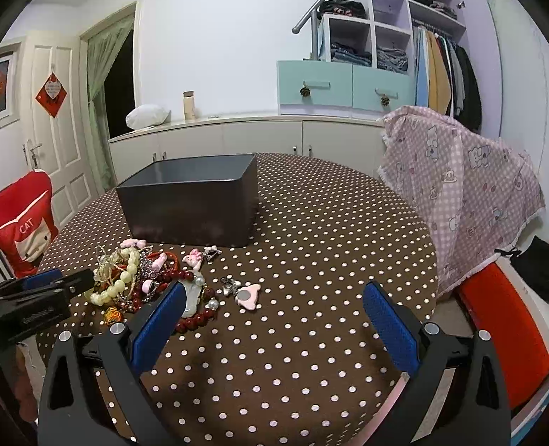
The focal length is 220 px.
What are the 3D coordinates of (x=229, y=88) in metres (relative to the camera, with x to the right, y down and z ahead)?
(-0.301, -0.895, 1.241)

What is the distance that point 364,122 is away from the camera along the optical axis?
88.9 centimetres

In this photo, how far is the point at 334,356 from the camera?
113 mm

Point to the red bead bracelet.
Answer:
(195, 319)

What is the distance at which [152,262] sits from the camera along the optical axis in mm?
159

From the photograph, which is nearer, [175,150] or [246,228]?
[246,228]

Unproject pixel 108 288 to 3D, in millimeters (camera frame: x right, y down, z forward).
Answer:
(-128, 51, 128)

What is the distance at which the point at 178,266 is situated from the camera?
7.12 inches

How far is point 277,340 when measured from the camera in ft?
0.414

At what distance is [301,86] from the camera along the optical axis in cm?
91.1

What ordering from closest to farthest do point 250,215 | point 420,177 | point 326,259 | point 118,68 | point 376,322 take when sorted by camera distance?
point 376,322 < point 326,259 < point 250,215 < point 420,177 < point 118,68

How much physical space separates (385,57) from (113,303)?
1371 mm

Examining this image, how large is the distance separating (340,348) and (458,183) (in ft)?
2.270

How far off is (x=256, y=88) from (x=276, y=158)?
1.059 meters

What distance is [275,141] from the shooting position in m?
0.976

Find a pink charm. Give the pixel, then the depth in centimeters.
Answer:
(248,299), 15.0 centimeters

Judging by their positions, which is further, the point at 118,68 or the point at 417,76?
the point at 118,68

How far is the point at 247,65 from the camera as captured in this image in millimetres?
1149

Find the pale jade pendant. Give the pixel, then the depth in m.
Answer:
(191, 299), 0.146 m

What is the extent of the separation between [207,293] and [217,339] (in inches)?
1.48
